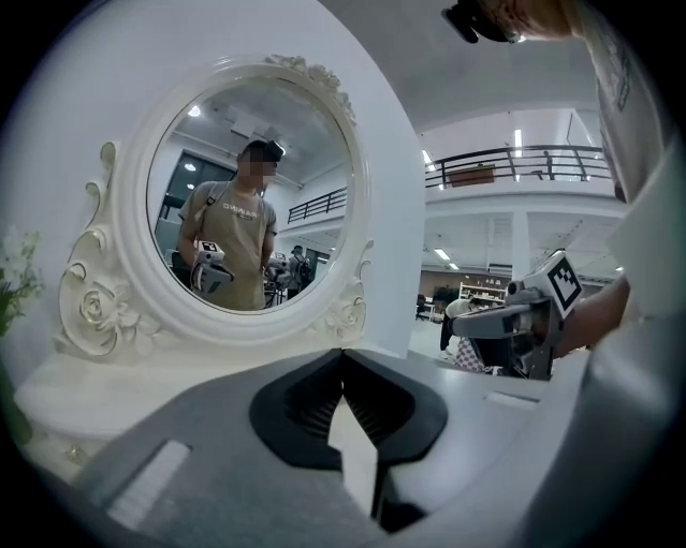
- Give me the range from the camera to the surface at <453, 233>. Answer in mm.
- About 3353mm
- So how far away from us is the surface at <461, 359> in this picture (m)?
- About 2.332m
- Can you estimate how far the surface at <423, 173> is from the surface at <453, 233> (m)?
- About 3.168m
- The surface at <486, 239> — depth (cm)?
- About 305.8cm
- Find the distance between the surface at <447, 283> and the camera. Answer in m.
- About 4.815m
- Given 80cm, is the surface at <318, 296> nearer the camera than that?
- Yes
